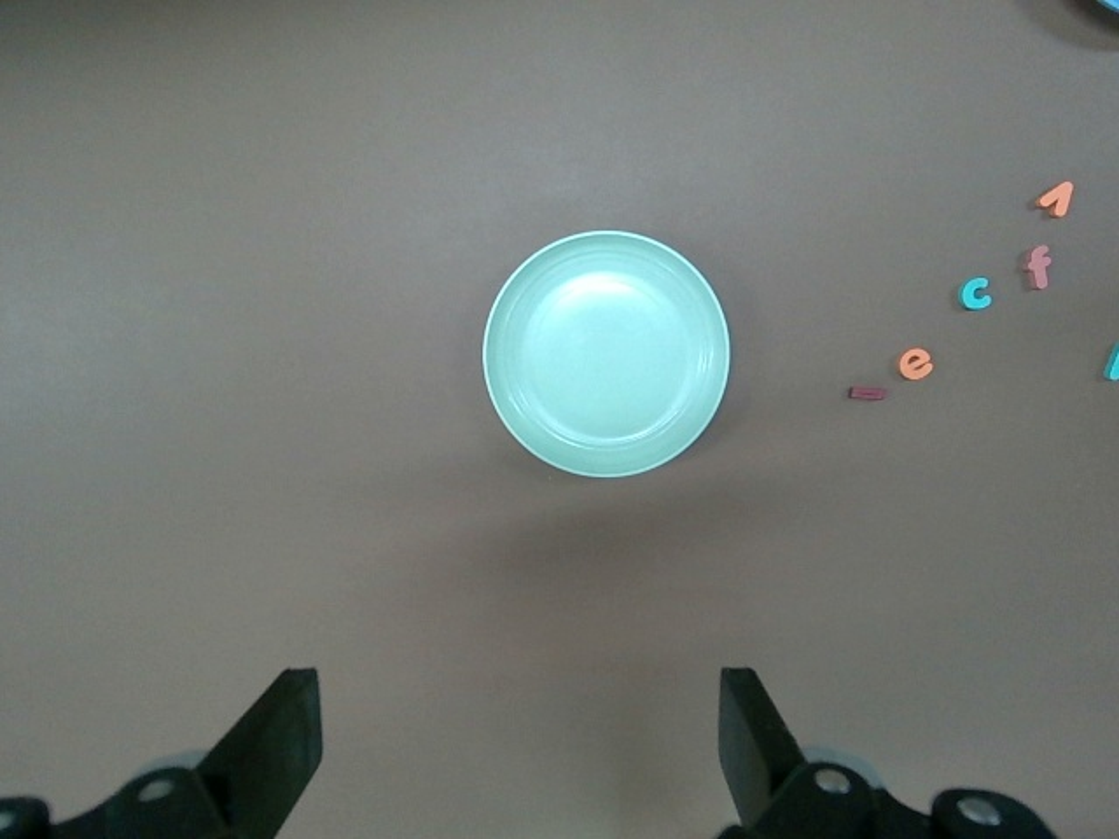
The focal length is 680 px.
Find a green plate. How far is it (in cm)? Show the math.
Pixel: (605, 353)
Endpoints: (605, 231), (605, 478)
Apparent span = 478 − 231 = 247 px
Actual span ≈ 19.8 cm
Distance = focal length × actual span / apparent span = 680 × 19.8 / 247 = 54.5 cm
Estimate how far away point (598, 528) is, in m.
0.594
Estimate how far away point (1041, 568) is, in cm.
58.3
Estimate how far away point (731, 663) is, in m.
0.612
